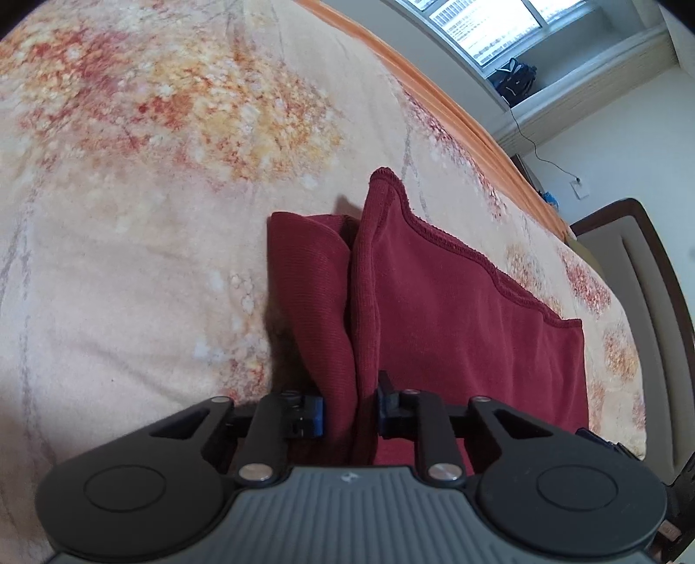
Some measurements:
1. Which sits closer to the camera, point (155, 406) or point (458, 365), in this frame?
point (155, 406)
2. How far from the camera would you say point (619, 409) is, in centimeters?
64.4
3. Depth ordering question: point (272, 264) in front of the dark red garment seen at (455, 321) relative to the camera? Reply YES or NO.
YES
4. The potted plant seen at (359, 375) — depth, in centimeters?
Not in frame
5. Please compute the straight-line distance between the dark bag seen at (515, 80) and point (240, 231). In centimeters, please.
319.7
